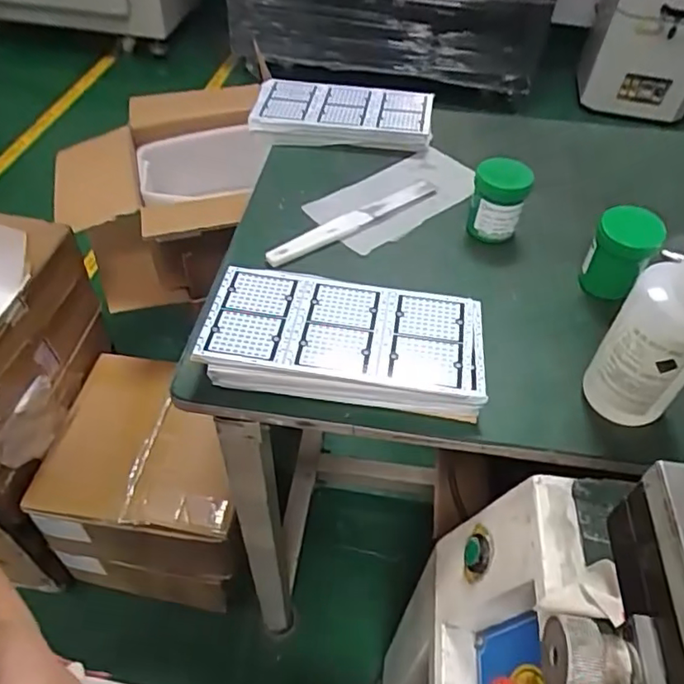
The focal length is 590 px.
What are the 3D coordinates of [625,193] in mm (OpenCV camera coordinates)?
(347, -181, 717)

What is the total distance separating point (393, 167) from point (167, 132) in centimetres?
84.8

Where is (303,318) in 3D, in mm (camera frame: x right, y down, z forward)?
(-36, -22, 555)

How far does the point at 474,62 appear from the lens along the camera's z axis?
8.332 feet

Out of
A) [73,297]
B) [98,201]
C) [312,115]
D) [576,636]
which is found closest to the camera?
[576,636]

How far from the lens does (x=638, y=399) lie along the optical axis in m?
0.492

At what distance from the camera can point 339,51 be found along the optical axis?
8.708 ft

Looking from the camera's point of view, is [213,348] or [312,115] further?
[312,115]

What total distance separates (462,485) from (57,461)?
2.116 feet

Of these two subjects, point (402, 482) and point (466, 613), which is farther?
point (402, 482)

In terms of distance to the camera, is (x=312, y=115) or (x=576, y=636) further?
(x=312, y=115)

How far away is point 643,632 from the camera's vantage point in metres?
0.259

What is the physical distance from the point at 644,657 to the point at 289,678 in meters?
0.926

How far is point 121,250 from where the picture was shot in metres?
1.230

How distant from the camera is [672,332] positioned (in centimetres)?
43.8

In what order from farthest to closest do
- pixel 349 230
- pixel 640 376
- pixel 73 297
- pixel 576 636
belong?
1. pixel 73 297
2. pixel 349 230
3. pixel 640 376
4. pixel 576 636

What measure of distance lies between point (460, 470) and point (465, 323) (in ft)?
1.256

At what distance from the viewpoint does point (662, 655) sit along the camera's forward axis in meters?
0.255

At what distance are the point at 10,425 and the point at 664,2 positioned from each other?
256.6 centimetres

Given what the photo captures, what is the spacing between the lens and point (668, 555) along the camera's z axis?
10.02 inches

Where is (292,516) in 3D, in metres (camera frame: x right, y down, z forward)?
(-0.100, 0.349, 1.171)

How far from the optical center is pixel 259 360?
51.9 cm

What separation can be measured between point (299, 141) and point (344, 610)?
0.849m
